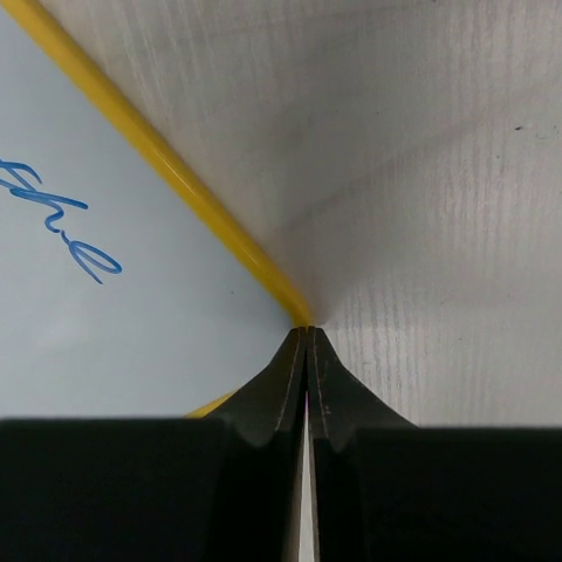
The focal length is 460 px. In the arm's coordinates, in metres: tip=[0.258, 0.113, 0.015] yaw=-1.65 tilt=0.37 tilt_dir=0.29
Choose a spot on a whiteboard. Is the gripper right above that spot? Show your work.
Whiteboard: pixel (88, 299)
Going straight down, the gripper lands at: (307, 329)
Offset right in the picture ≈ -0.078 m
Offset up in the picture ≈ 0.006 m
Picture right, in the arm's axes = (cos(yaw), sin(yaw)) = (cos(-1.65), sin(-1.65)) = (-0.079, -0.997)
Picture up, in the arm's axes = (-sin(yaw), cos(yaw)) = (0.997, -0.079)
Move = offset right * picture right + offset up * picture up = -0.078 * (-0.079, -0.997) + 0.006 * (0.997, -0.079) = (0.012, 0.077) m
New position = tip + move = (0.258, 0.113) + (0.012, 0.077) = (0.270, 0.190) m
Distance to move = sqrt(0.012^2 + 0.077^2) = 0.078 m
Lined up (within 0.02 m)? 0.078 >= 0.02, so no
